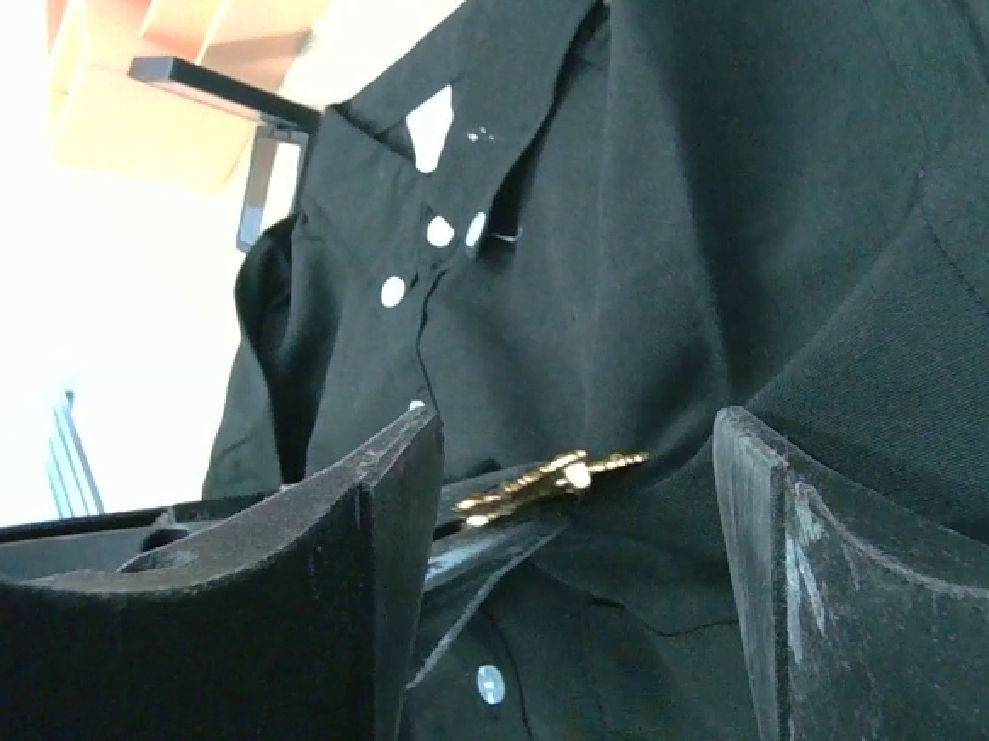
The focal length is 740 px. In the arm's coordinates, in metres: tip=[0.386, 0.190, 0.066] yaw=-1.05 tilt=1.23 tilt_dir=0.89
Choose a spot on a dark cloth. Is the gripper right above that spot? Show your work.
Dark cloth: at (874, 179)
Spot straight below the gripper: (680, 428)
Error right in the image ~ 0.049 m
Error up in the image ~ 0.048 m
Image right, in the arm's axes = (cos(yaw), sin(yaw)) = (cos(-1.05), sin(-1.05)) = (0.498, -0.867)
Image up, in the arm's axes = (-sin(yaw), cos(yaw)) = (0.867, 0.498)
Move = error right * image right + error up * image up = 0.049 * (0.498, -0.867) + 0.048 * (0.867, 0.498) = (0.066, -0.019) m
New position = tip + move = (0.386, 0.190) + (0.066, -0.019) = (0.452, 0.171) m
Length of the move = sqrt(0.066**2 + (-0.019)**2) = 0.069 m
Lined up (within 0.02 m)? 0.069 >= 0.02, so no
